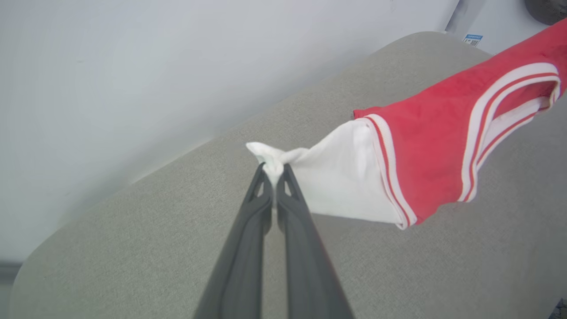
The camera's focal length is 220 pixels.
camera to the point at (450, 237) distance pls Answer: 11.9 inches
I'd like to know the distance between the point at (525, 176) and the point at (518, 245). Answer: 5.1 inches
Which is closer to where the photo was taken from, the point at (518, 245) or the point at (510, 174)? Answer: the point at (518, 245)
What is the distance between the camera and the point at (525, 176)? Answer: 13.6 inches
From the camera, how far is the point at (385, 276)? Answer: 11.0 inches
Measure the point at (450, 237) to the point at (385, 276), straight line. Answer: 4.5 inches
